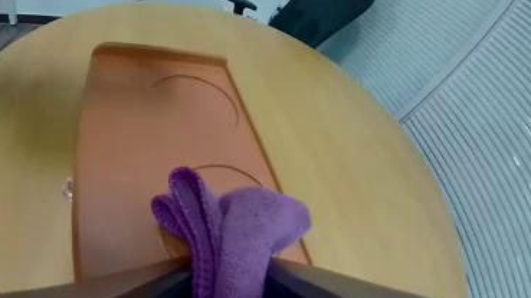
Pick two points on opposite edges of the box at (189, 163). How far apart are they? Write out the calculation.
Physical size ≈ 14.6 cm
Edge pixels: (75, 160), (270, 166)
Apparent size = √((270 − 75)² + (166 − 160)²) = 195 px
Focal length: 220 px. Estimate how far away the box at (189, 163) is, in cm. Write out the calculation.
Depth = focal length × physical size ÷ apparent size = 220 × 14.6 ÷ 195 = 16.5 cm
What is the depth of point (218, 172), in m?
0.16
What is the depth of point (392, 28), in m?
0.77
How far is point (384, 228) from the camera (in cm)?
30.1
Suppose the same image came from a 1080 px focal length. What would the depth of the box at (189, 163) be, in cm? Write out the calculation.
Depth = focal length × physical size ÷ apparent size = 1080 × 14.6 ÷ 195 = 80.9 cm
